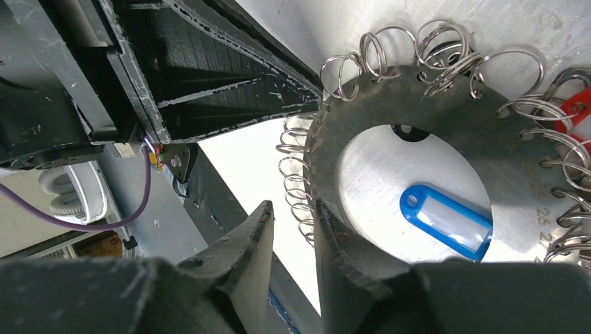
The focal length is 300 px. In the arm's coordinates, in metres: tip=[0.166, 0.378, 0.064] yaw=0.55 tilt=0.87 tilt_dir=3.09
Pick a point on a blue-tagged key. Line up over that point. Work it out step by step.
Blue-tagged key: at (433, 212)
Going straight down, the gripper lands at: (339, 176)
Offset right in the image ≈ 0.057 m
Offset up in the image ≈ 0.003 m
Image right, in the arm's axes = (cos(yaw), sin(yaw)) = (cos(0.55), sin(0.55)) = (0.853, 0.523)
Image up, in the arm's axes = (-sin(yaw), cos(yaw)) = (-0.523, 0.853)
Move = offset right · image right + offset up · image up = 0.057 · (0.853, 0.523) + 0.003 · (-0.523, 0.853) = (0.047, 0.032) m
New position = tip + move = (0.166, 0.378) + (0.047, 0.032) = (0.213, 0.410) m
Distance to move = √(0.047² + 0.032²) = 0.057 m
Lined up to begin with (within 0.02 m)? 0.057 ≥ 0.02, so no
